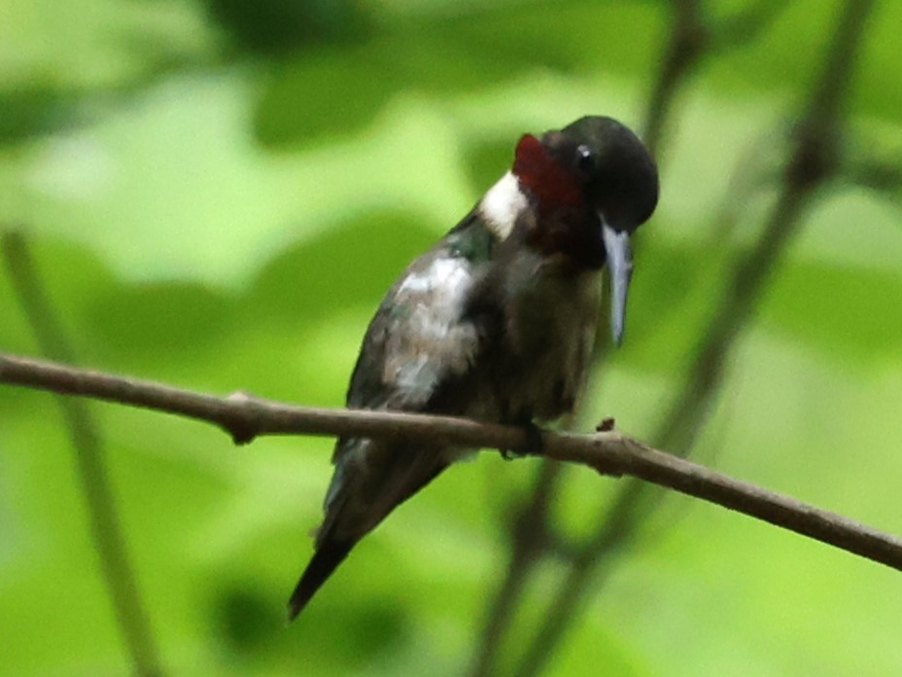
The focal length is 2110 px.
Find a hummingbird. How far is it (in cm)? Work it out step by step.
Location: (492, 319)
Endpoints: (290, 615), (630, 132)
Apparent span = √((630 - 290)² + (615 - 132)²) = 591 px
Physical span ≈ 7.2 cm
Distance = focal length · physical span / apparent span = 2110 · 7.2 / 591 = 25.7 cm
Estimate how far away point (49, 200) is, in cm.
30.6
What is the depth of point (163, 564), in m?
0.32
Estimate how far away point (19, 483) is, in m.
0.32
